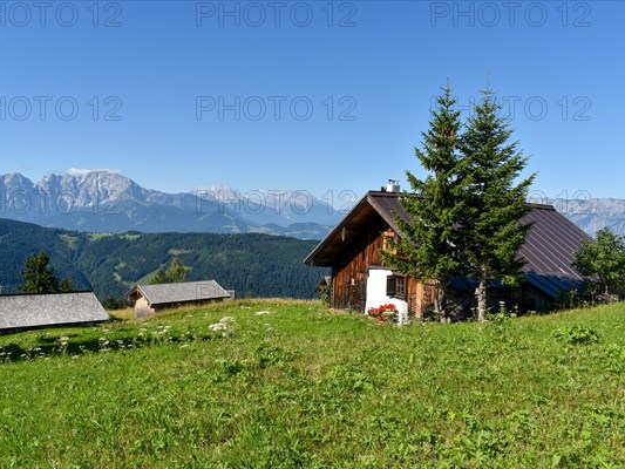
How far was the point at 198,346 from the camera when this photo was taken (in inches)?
554

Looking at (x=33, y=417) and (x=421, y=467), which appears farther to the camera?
(x=33, y=417)

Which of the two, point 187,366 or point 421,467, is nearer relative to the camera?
point 421,467

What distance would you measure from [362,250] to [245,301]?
40.2ft

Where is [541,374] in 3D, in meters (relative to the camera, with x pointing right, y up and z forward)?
(4.40, -2.70, 8.71)

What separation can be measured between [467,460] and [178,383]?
604 centimetres

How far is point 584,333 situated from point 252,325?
1465 centimetres

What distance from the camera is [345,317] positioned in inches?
909

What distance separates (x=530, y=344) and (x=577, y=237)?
76.6 ft

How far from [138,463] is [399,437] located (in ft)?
11.8

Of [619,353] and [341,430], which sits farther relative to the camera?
[619,353]

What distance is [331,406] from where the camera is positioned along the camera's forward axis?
7.54 metres

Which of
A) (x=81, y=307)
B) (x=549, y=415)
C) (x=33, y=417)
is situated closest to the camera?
(x=549, y=415)

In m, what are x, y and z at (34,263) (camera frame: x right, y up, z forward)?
(-45.95, -4.77, 74.51)

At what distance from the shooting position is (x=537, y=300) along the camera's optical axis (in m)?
23.6

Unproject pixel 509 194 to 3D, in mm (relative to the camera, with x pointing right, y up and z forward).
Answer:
(8199, 1679, 18829)

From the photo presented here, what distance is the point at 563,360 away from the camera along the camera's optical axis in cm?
954

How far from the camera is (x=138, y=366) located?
39.7ft

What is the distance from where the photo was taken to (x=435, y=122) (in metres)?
19.2

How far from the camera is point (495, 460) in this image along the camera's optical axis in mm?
5563

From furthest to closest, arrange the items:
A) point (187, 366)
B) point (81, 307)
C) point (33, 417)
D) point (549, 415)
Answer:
point (81, 307) > point (187, 366) > point (33, 417) > point (549, 415)

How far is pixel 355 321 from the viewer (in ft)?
69.0

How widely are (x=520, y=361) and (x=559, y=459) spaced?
4537 mm
